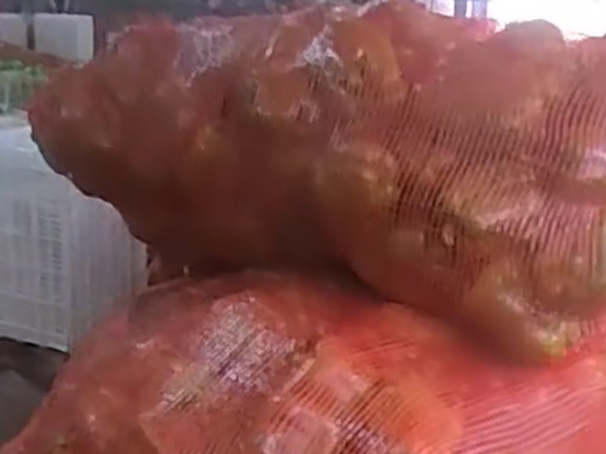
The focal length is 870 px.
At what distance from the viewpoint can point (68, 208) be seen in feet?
6.436

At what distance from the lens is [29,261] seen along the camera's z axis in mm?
2027

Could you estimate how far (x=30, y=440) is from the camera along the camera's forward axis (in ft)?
3.200

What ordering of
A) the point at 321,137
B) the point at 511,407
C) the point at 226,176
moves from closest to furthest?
the point at 511,407, the point at 321,137, the point at 226,176

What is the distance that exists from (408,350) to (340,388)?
0.094 metres

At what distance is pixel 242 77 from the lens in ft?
2.934

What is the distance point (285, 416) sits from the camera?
0.708 metres

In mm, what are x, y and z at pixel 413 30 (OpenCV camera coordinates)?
(112, -201, 900)

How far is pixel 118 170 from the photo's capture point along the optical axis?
1.027 meters

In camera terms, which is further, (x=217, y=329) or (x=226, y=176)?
(x=226, y=176)

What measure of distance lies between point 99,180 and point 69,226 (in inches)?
38.04

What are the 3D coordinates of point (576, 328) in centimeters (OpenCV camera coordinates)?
(24.9, 9.2, 79.9)

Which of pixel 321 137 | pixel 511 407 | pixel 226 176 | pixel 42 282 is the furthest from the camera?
pixel 42 282

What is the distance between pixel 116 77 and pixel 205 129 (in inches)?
7.37

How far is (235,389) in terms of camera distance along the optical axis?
75.9 cm

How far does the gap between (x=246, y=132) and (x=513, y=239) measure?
298mm

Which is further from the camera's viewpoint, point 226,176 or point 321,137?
point 226,176

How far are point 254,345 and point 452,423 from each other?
0.203 meters

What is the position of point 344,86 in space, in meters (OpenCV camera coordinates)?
(0.039, -0.133, 0.830)

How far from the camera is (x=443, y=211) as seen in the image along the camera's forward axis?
0.780m

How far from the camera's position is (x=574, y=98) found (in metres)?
0.777

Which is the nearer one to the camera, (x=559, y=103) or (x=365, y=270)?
(x=559, y=103)

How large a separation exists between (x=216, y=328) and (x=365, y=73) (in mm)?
282
